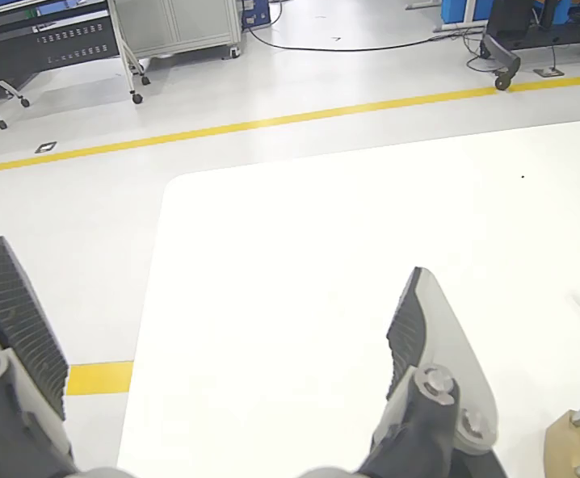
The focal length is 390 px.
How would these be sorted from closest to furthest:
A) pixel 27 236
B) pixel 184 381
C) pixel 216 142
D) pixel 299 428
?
pixel 299 428 < pixel 184 381 < pixel 27 236 < pixel 216 142

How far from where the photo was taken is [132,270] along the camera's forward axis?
4.345 ft

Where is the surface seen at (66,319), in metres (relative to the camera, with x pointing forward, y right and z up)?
(1.179, -0.743, -0.269)

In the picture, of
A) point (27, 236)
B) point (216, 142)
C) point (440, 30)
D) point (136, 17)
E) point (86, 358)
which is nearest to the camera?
point (86, 358)

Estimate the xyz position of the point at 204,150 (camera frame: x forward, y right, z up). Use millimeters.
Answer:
(1897, -421, 441)

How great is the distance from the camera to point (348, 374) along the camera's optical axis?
30.2 centimetres

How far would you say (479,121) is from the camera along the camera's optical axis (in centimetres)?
192.3

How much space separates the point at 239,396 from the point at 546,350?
233 millimetres

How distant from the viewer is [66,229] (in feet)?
4.967

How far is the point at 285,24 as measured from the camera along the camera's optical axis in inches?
128.20

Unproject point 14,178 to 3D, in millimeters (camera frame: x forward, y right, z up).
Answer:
(1843, -1460, 328)

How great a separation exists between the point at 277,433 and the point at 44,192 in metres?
1.918

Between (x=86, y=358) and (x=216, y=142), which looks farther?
(x=216, y=142)

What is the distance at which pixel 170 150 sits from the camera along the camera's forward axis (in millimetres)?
1915

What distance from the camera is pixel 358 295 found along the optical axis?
13.93 inches

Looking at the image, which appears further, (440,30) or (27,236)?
(440,30)

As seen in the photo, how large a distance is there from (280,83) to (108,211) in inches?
54.14

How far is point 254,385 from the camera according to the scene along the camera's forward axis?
0.295m

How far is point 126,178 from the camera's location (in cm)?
175.7

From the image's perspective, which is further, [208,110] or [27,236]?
[208,110]

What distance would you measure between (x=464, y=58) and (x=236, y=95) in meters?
1.357

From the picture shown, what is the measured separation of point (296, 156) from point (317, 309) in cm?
154.0

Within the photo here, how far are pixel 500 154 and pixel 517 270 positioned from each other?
0.184 metres
